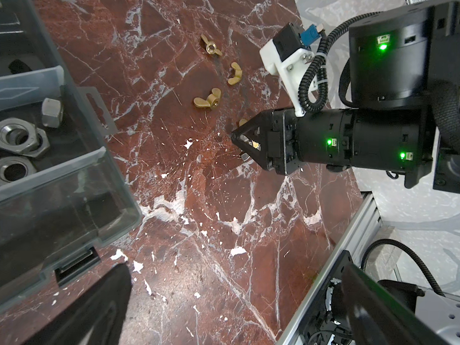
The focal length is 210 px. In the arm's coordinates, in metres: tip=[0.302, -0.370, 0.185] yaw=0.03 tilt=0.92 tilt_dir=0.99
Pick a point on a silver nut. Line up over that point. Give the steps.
Silver nut: pixel (14, 137)
Going straight down, the gripper lands at: (140, 241)
Error right in the image ~ -0.108 m
Error up in the image ~ 0.082 m
Image right, in the arm's axes = (cos(yaw), sin(yaw)) = (cos(0.03), sin(0.03)) = (1.000, 0.030)
Image up, in the arm's axes = (-sin(yaw), cos(yaw)) = (-0.030, 1.000)
Move = error right * image right + error up * image up = -0.108 * (1.000, 0.030) + 0.082 * (-0.030, 1.000) = (-0.110, 0.079) m
New position = tip + move = (0.302, -0.370) + (-0.110, 0.079) = (0.192, -0.291) m
Distance to move = sqrt((-0.110)**2 + 0.079**2) = 0.135 m
Lined up to begin with (within 0.02 m)? 0.135 >= 0.02, so no
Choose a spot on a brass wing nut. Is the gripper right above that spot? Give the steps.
Brass wing nut: pixel (211, 48)
Going straight down, the gripper lands at: (140, 241)
Error right in the image ~ 0.071 m
Error up in the image ~ 0.253 m
Image right, in the arm's axes = (cos(yaw), sin(yaw)) = (cos(0.03), sin(0.03)) = (1.000, 0.030)
Image up, in the arm's axes = (-sin(yaw), cos(yaw)) = (-0.030, 1.000)
Move = error right * image right + error up * image up = 0.071 * (1.000, 0.030) + 0.253 * (-0.030, 1.000) = (0.063, 0.255) m
New position = tip + move = (0.302, -0.370) + (0.063, 0.255) = (0.365, -0.115) m
Distance to move = sqrt(0.063**2 + 0.255**2) = 0.263 m
Lined up (within 0.02 m)? 0.263 >= 0.02, so no
